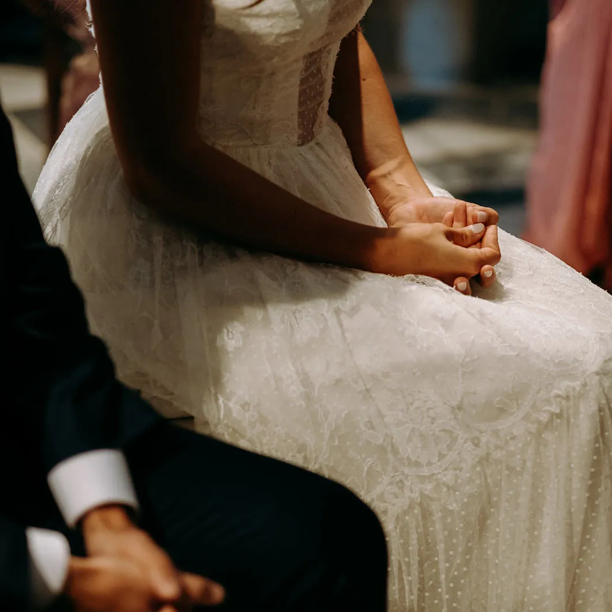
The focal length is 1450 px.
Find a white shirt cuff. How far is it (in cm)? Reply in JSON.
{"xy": [91, 483], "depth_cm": 153.5}
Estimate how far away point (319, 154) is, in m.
2.085
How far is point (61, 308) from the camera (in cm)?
162.2
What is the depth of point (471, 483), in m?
1.826
